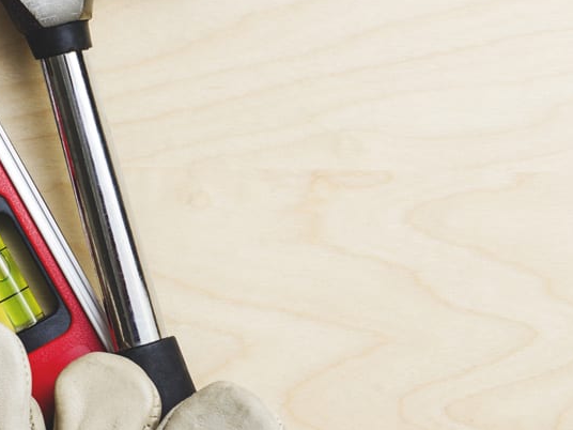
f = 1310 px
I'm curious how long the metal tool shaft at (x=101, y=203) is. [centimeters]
9.3 cm
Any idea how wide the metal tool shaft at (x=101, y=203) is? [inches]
0.5 in
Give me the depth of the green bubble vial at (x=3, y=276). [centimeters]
42.2 cm
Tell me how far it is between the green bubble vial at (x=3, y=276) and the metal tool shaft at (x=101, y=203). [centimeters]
4.3 cm
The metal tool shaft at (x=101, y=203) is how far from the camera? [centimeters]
40.7 cm
